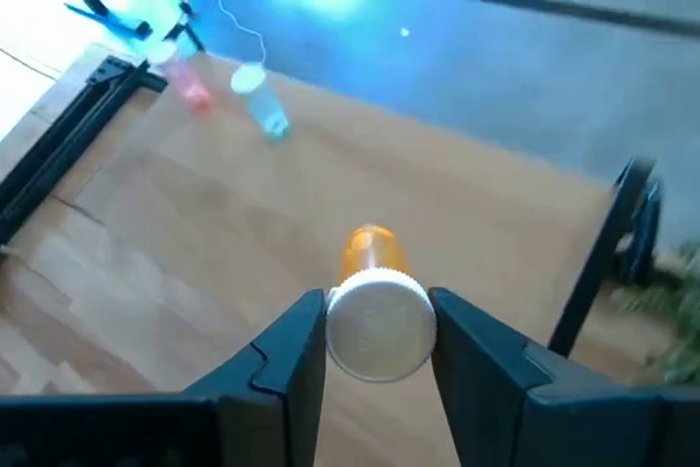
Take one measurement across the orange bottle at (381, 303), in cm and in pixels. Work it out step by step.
True span ≈ 2.3 cm
Edges: (327, 303), (431, 303)
Span in pixels = 431 - 327 = 104 px
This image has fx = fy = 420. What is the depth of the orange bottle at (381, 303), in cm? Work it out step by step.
Depth = focal length × true span / span in pixels = 420 × 2.3 / 104 = 9.3 cm
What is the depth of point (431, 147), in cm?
32.0
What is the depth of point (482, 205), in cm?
29.0
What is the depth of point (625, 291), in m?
0.381
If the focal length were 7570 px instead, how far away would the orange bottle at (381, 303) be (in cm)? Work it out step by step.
Depth = focal length × true span / span in pixels = 7570 × 2.3 / 104 = 167.4 cm
